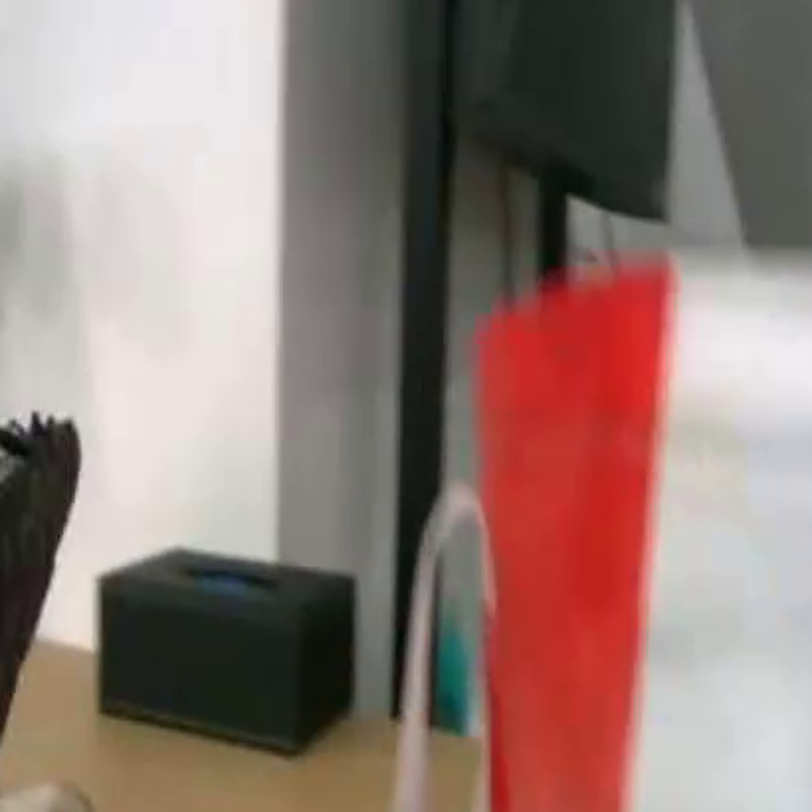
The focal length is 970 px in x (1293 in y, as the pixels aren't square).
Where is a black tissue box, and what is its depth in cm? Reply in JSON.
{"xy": [220, 646], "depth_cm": 81.8}
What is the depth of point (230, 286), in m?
0.940
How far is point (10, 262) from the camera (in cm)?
104.9
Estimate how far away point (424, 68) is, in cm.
92.5
